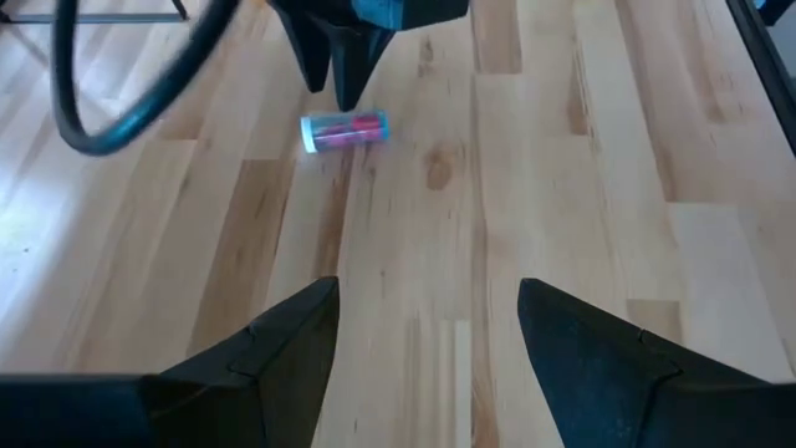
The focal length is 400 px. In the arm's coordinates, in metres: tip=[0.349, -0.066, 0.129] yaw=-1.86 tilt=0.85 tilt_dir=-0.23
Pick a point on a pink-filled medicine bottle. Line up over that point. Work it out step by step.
Pink-filled medicine bottle: pixel (332, 131)
Where the gripper would land: (436, 378)
Offset right in the picture: about -0.069 m
Offset up in the picture: about 0.173 m
Picture right, in the arm's axes = (cos(yaw), sin(yaw)) = (cos(-1.86), sin(-1.86)) = (-0.285, -0.958)
Picture up, in the arm's axes = (-sin(yaw), cos(yaw)) = (0.958, -0.285)
Move = offset right * picture right + offset up * picture up = -0.069 * (-0.285, -0.958) + 0.173 * (0.958, -0.285) = (0.185, 0.017) m
New position = tip + move = (0.349, -0.066) + (0.185, 0.017) = (0.534, -0.049) m
Distance to move = sqrt(0.185^2 + 0.017^2) = 0.186 m
Already lined up (within 0.02 m)? 0.186 >= 0.02, so no
